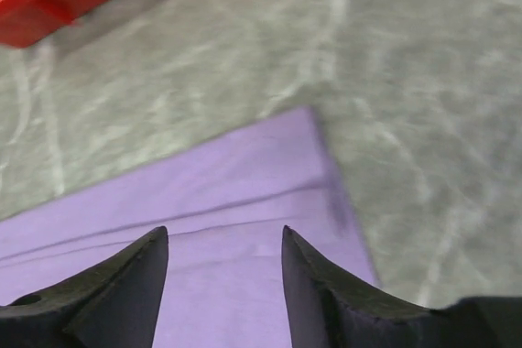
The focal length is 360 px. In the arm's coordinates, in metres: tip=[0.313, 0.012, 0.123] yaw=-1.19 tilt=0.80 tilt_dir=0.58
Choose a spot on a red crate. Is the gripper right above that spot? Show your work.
Red crate: at (12, 10)
Where the gripper would land: (262, 202)
Error right in the picture: about -0.136 m
Error up in the picture: about 0.118 m
Picture right, in the arm's axes = (cos(yaw), sin(yaw)) = (cos(-1.19), sin(-1.19)) = (0.372, -0.928)
Picture up, in the arm's axes = (-sin(yaw), cos(yaw)) = (0.928, 0.372)
Move = error right * picture right + error up * picture up = -0.136 * (0.372, -0.928) + 0.118 * (0.928, 0.372) = (0.059, 0.170) m
Goal = tip + move = (0.313, 0.012) + (0.059, 0.170) = (0.372, 0.182) m
Length of the move = sqrt(0.059^2 + 0.170^2) = 0.180 m
Lined up (within 0.02 m)? 0.180 >= 0.02, so no
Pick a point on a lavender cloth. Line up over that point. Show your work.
Lavender cloth: at (223, 196)
Where the gripper would land: (262, 202)
Error right in the picture: about -0.029 m
Error up in the picture: about 0.004 m
Picture right, in the arm's axes = (cos(yaw), sin(yaw)) = (cos(-1.19), sin(-1.19)) = (0.372, -0.928)
Picture up, in the arm's axes = (-sin(yaw), cos(yaw)) = (0.928, 0.372)
Move = error right * picture right + error up * picture up = -0.029 * (0.372, -0.928) + 0.004 * (0.928, 0.372) = (-0.007, 0.028) m
Goal = tip + move = (0.313, 0.012) + (-0.007, 0.028) = (0.306, 0.040) m
Length of the move = sqrt((-0.007)^2 + 0.028^2) = 0.029 m
Lined up to begin with (within 0.02 m)? 0.029 >= 0.02, so no
